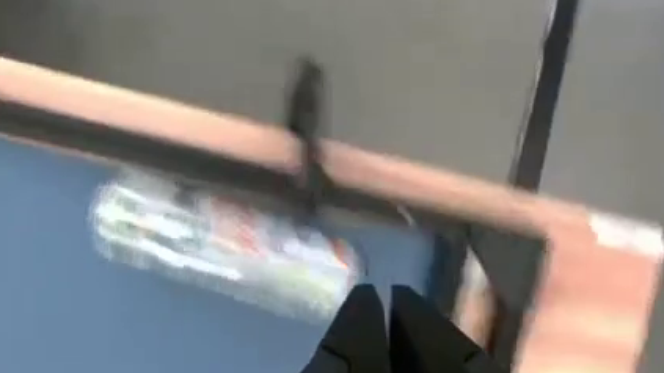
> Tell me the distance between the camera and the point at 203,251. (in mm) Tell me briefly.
That's 279 millimetres.
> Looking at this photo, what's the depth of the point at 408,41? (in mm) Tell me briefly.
1124 millimetres from the camera.
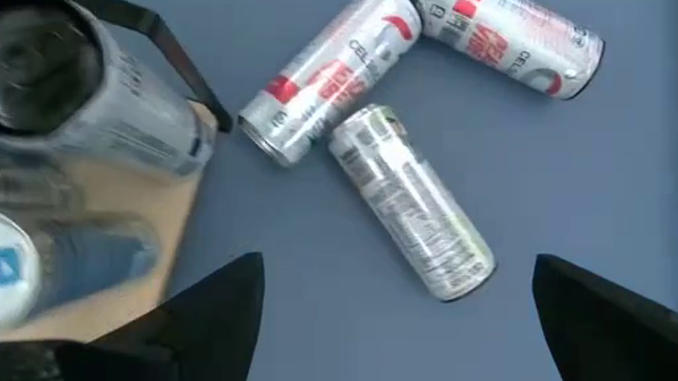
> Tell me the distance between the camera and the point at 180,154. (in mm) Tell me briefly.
That's 250 millimetres.
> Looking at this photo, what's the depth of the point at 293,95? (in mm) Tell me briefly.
305 millimetres from the camera.
